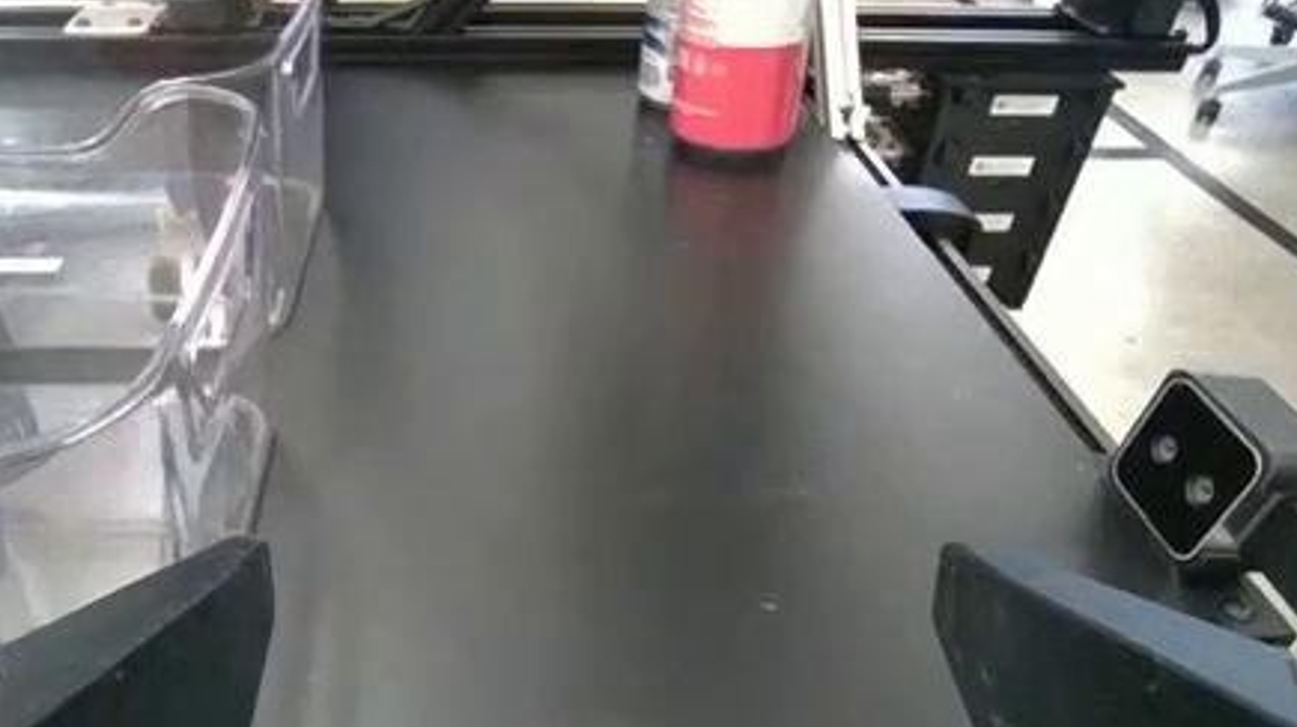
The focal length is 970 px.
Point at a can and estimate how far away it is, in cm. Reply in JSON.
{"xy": [723, 13], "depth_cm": 46.6}
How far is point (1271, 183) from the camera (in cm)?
244.2
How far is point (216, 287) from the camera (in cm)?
22.3
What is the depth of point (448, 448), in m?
0.332
